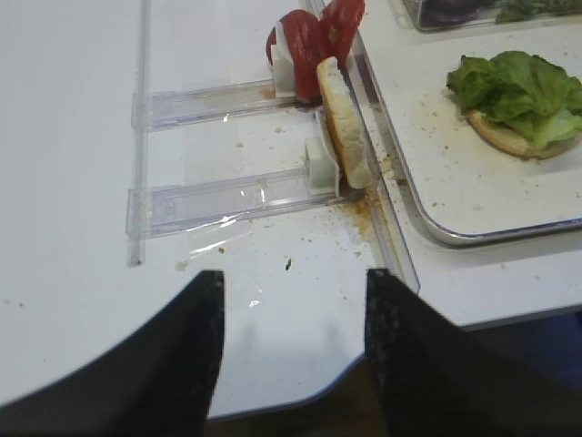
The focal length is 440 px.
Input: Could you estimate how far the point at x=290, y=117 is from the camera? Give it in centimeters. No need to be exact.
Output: 43 cm
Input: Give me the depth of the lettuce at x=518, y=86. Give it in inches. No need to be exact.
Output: 14 in
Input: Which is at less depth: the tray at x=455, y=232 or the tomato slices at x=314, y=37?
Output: The tray
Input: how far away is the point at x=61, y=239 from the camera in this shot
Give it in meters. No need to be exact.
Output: 0.36 m
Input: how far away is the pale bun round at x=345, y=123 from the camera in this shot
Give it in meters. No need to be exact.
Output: 0.32 m
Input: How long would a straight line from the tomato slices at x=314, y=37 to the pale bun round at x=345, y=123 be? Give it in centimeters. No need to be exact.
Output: 11 cm
